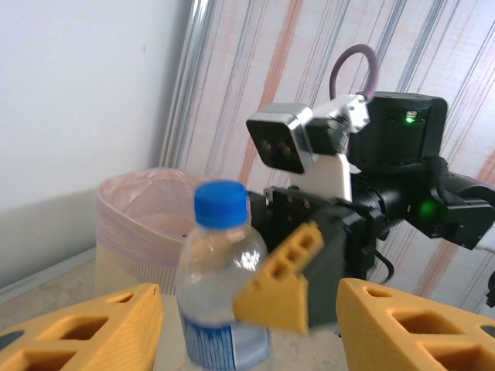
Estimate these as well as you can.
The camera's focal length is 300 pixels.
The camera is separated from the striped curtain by 78 cm.
